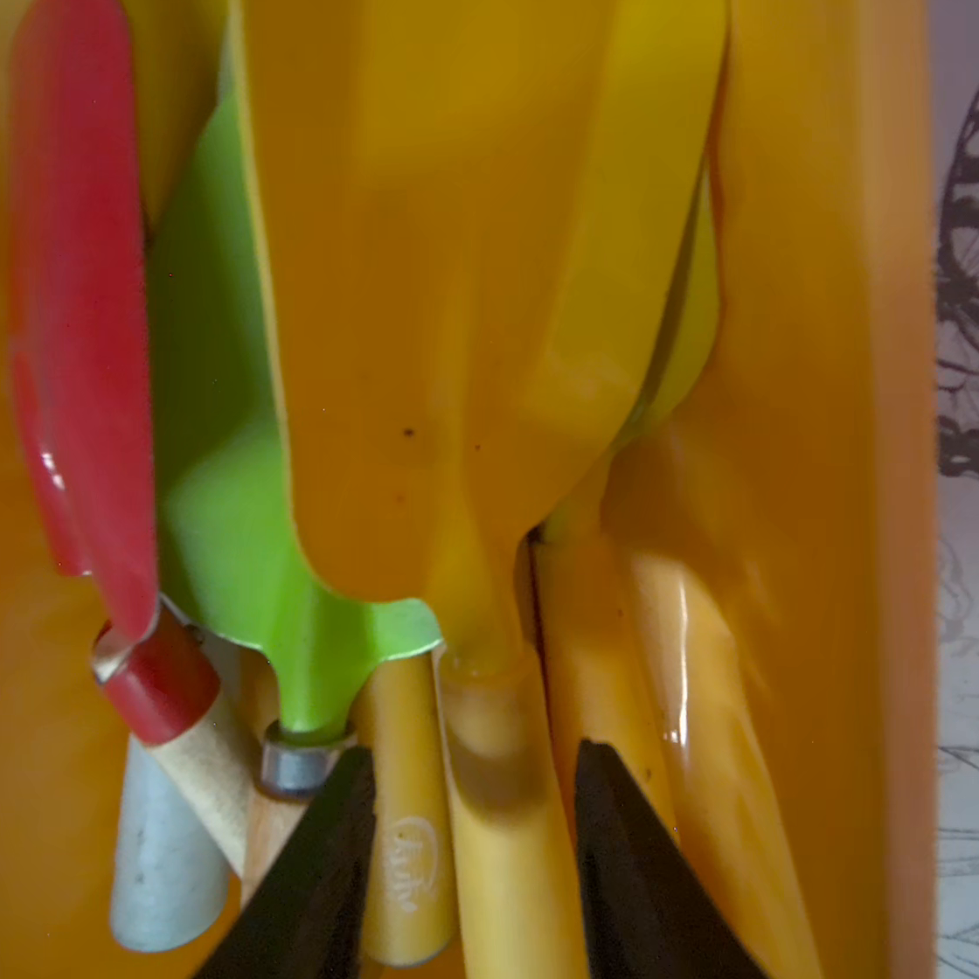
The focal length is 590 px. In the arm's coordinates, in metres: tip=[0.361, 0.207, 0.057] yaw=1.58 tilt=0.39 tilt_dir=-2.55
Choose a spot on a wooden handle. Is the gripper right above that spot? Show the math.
Wooden handle: at (406, 920)
Spot straight below the gripper: (480, 782)
Error right in the picture ≈ -0.021 m
Error up in the picture ≈ -0.049 m
Picture right, in the arm's axes = (cos(yaw), sin(yaw)) = (cos(1.58), sin(1.58)) = (-0.009, 1.000)
Picture up, in the arm's axes = (-sin(yaw), cos(yaw)) = (-1.000, -0.009)
Move = error right × picture right + error up × picture up = -0.021 × (-0.009, 1.000) + (-0.049) × (-1.000, -0.009) = (0.049, -0.021) m
New position = tip + move = (0.361, 0.207) + (0.049, -0.021) = (0.410, 0.186) m
Distance to move = √(0.049² + (-0.021)²) = 0.053 m
Lined up (within 0.02 m)? 0.053 ≥ 0.02, so no
